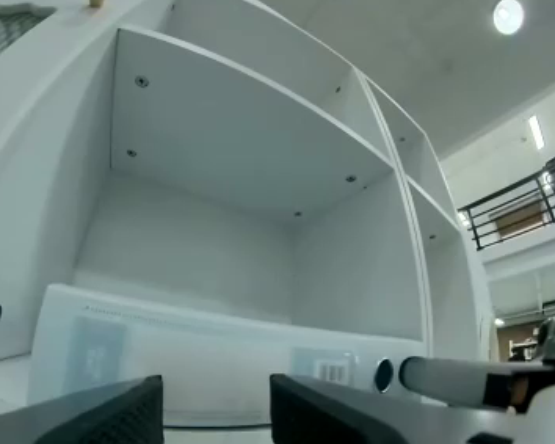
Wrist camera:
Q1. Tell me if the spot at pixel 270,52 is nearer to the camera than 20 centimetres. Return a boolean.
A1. false

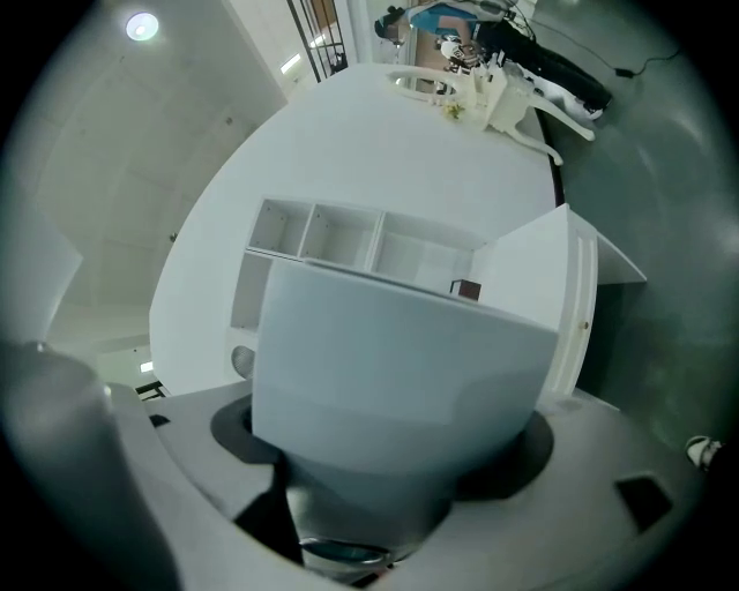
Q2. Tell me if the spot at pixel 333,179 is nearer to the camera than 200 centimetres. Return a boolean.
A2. true

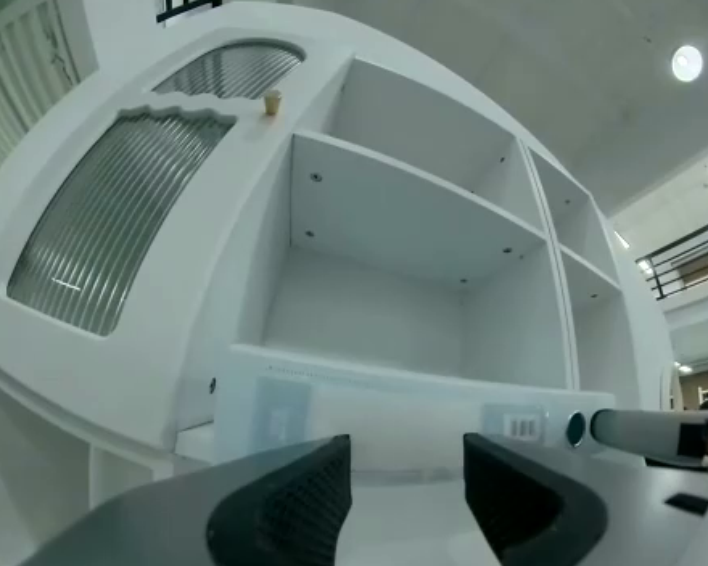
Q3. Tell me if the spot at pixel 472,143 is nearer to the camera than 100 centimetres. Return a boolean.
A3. true

